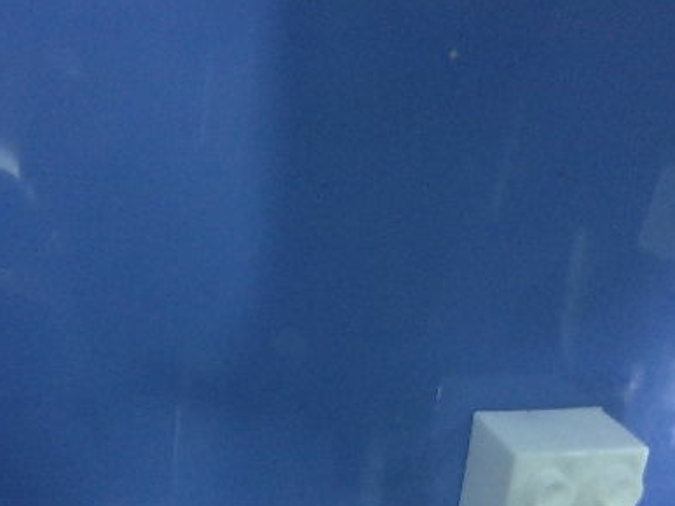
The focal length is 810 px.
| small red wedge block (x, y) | not in view |
